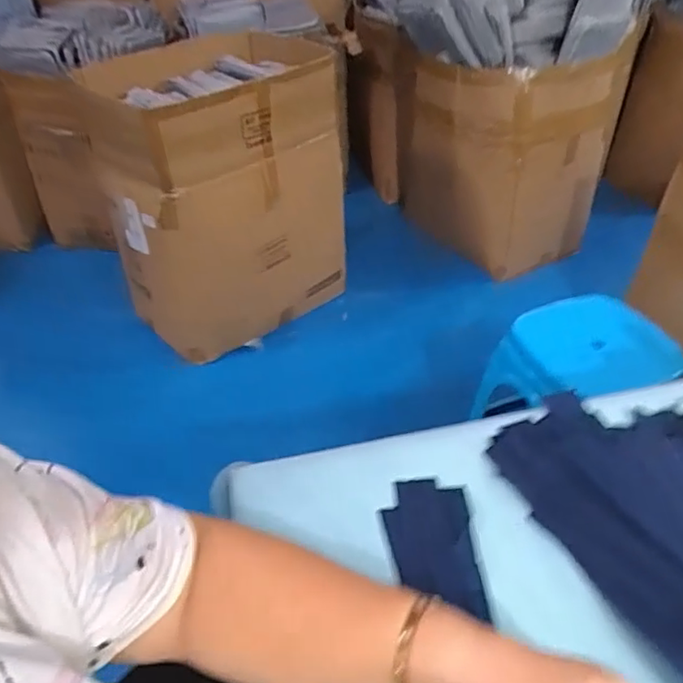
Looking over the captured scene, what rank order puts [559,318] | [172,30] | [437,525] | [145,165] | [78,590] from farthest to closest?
[172,30] → [145,165] → [559,318] → [437,525] → [78,590]

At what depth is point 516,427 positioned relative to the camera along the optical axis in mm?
601

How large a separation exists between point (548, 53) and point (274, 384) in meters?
1.287

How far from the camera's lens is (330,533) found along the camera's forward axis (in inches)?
20.37

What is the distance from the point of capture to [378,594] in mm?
368

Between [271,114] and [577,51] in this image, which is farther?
[577,51]

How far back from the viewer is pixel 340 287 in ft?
6.554

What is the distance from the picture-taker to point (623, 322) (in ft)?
3.735

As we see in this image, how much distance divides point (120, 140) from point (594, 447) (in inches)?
48.08

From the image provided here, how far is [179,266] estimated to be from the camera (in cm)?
153.7

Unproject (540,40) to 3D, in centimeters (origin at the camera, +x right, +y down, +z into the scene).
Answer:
(57.4, -87.0, 172.3)

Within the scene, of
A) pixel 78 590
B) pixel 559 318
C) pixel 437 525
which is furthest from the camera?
pixel 559 318

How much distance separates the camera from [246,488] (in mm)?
549

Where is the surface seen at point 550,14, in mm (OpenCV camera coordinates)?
(586, -919, 1675)

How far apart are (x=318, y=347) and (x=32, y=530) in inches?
62.61

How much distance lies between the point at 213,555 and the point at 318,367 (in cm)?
144.5

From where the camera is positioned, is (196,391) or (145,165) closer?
(145,165)

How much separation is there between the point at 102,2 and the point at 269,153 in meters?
1.110

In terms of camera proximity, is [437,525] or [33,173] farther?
[33,173]

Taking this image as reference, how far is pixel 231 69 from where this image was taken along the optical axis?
1616mm

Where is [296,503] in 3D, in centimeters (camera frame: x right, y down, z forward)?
(-4.1, 14.6, 53.6)

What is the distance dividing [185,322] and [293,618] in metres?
1.379

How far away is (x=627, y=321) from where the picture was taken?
44.80 inches
